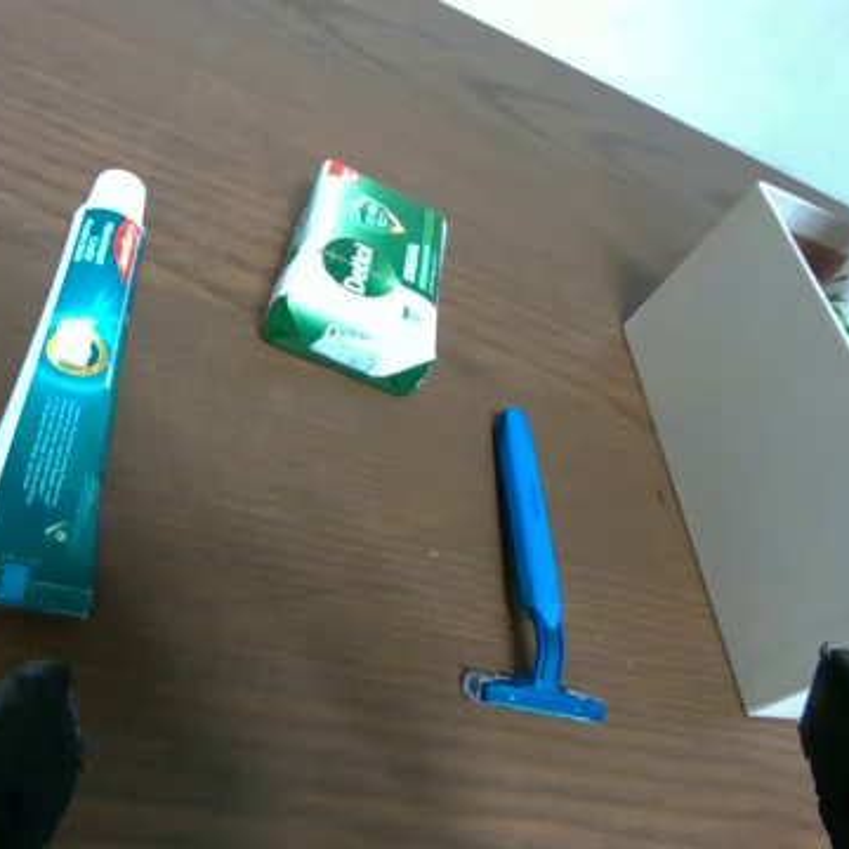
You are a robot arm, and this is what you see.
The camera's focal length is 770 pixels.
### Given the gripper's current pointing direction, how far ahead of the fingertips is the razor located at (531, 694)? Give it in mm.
Roughly 91 millimetres ahead of the tips.

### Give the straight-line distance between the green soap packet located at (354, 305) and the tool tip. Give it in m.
Roughly 0.177 metres.

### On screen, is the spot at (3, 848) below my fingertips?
Yes.

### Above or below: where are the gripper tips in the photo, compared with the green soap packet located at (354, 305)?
In the photo, the gripper tips are below the green soap packet located at (354, 305).

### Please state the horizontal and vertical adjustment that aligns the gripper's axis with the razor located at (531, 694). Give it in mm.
Aligning the claw with the razor located at (531, 694) in the gripper's frame takes 30 millimetres right and 91 millimetres down.

